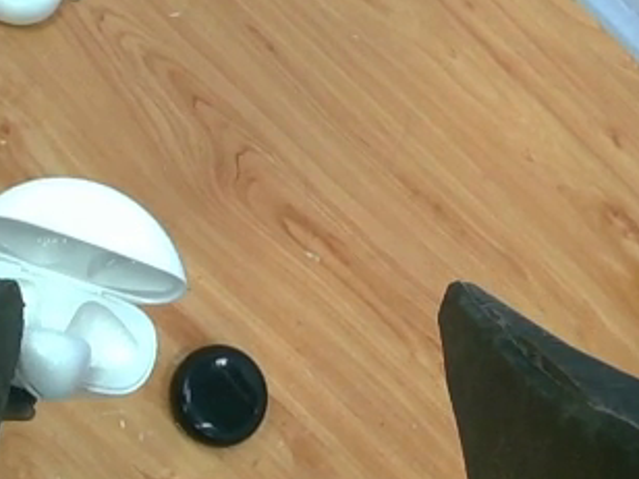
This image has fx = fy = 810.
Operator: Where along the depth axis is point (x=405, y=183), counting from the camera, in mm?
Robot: 510 mm
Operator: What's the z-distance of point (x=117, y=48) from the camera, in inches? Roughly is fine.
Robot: 18 in
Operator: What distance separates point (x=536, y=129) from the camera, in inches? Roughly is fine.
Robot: 23 in
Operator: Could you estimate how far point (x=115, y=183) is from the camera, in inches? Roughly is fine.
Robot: 16 in
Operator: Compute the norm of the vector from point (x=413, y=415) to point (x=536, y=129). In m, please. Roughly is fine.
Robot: 0.24 m
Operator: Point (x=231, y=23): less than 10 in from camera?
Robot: nope
